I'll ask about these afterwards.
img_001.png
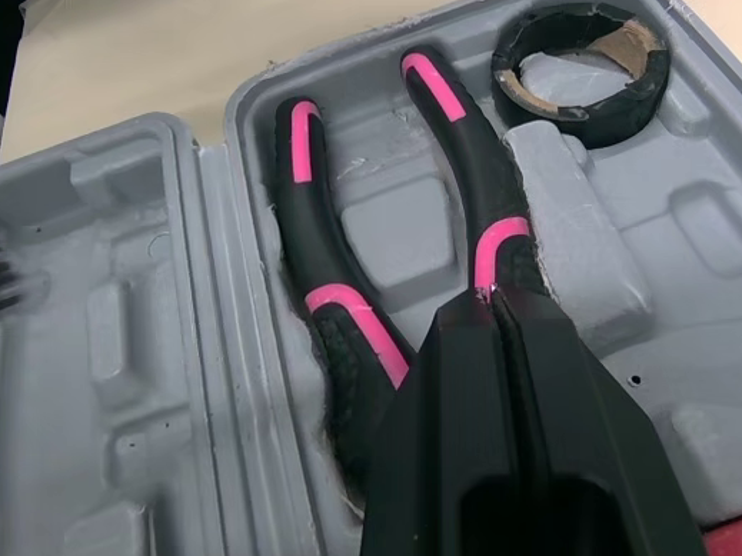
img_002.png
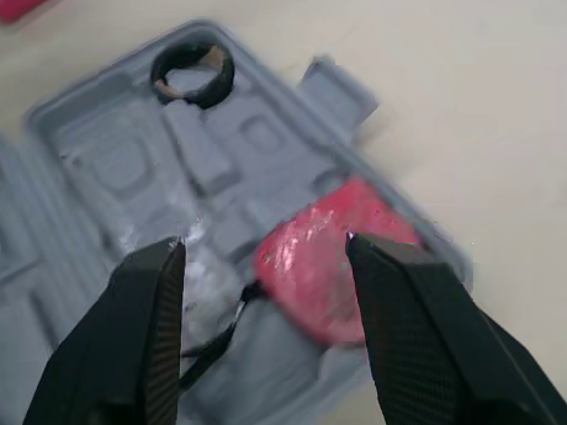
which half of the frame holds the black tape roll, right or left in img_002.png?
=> left
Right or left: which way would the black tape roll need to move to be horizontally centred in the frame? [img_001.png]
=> left
